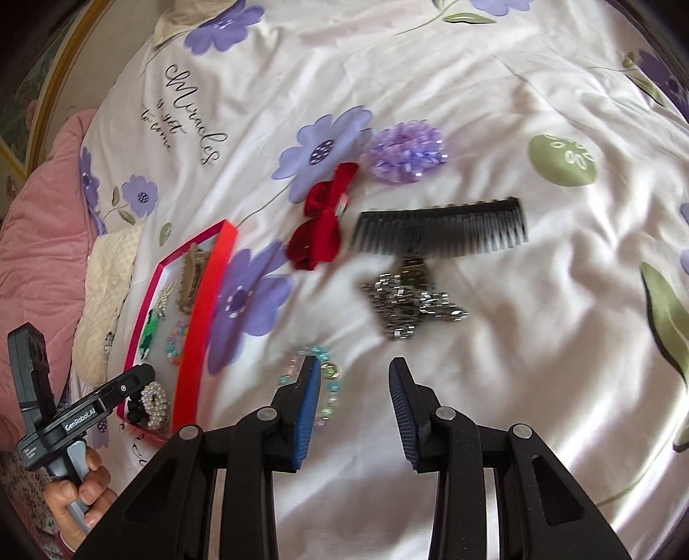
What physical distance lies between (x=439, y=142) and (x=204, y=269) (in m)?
0.32

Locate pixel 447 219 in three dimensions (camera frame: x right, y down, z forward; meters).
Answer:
(0.074, -0.058, 0.186)

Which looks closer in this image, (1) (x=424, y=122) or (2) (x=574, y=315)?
(2) (x=574, y=315)

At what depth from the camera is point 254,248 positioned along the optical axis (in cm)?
31.3

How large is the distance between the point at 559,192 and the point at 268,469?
0.23 m

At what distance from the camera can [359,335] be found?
18.4 cm

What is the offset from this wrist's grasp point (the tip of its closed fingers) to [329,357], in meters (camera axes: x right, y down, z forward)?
(-0.016, 0.007, 0.056)

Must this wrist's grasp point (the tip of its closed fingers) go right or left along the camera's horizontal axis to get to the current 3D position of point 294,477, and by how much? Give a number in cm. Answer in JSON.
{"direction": "left", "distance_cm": 3.5}

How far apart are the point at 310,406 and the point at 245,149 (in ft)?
1.45

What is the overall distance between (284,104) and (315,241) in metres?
0.31

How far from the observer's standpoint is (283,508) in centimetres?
12.0

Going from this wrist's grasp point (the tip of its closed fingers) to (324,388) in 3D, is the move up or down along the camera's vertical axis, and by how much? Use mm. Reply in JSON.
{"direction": "down", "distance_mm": 27}

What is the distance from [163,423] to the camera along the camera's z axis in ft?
0.74

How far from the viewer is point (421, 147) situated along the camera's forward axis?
0.21m

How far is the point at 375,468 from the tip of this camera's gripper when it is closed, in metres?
0.06

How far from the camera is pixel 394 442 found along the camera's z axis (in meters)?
0.12

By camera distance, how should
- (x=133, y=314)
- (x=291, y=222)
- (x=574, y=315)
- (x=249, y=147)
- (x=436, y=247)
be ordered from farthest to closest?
(x=133, y=314) → (x=249, y=147) → (x=291, y=222) → (x=436, y=247) → (x=574, y=315)

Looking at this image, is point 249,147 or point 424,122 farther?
point 249,147

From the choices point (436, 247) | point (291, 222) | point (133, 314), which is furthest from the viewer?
point (133, 314)

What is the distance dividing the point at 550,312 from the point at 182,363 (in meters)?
0.31

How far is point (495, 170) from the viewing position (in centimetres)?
17.8

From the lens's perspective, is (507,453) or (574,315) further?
(574,315)

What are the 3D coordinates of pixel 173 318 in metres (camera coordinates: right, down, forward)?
(-0.259, 0.033, 0.328)

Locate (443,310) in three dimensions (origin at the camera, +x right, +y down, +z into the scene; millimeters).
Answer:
(59, 10, 162)

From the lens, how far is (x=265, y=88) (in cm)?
34.2

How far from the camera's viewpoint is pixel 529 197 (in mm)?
156

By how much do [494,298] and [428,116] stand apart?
0.758 ft
